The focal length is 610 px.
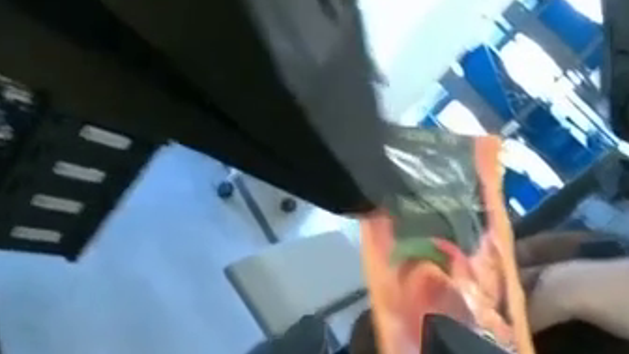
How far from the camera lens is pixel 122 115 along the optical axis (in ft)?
0.343

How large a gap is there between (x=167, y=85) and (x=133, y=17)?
0.013m

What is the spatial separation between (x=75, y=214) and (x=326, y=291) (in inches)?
10.85

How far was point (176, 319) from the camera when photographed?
1.610 metres

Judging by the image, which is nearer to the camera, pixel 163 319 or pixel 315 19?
pixel 315 19

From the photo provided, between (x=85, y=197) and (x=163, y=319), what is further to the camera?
(x=163, y=319)

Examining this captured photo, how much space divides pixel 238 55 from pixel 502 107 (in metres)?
3.007

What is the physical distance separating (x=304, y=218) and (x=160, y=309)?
107.8 cm

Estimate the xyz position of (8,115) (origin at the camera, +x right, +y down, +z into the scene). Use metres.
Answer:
(-0.247, -0.049, 0.488)

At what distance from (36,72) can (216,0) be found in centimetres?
3.8

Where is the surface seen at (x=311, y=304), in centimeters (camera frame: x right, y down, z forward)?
(-0.3, 13.3, 62.3)

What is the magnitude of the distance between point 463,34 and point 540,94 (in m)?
0.458

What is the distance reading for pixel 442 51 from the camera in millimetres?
2909

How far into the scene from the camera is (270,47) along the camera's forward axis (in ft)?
0.289

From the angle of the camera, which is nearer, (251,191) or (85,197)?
(85,197)

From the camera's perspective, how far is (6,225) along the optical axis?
1.760 ft

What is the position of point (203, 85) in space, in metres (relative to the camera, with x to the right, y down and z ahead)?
(-0.017, -0.014, 0.093)

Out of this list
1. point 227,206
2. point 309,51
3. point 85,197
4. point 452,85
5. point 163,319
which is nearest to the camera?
point 309,51

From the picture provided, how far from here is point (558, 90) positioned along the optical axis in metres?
2.876

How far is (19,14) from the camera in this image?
0.097 meters

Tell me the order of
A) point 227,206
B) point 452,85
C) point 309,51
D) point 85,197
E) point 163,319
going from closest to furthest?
1. point 309,51
2. point 85,197
3. point 163,319
4. point 227,206
5. point 452,85

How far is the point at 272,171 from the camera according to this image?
0.370 feet

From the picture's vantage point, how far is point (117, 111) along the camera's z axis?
10.4 centimetres
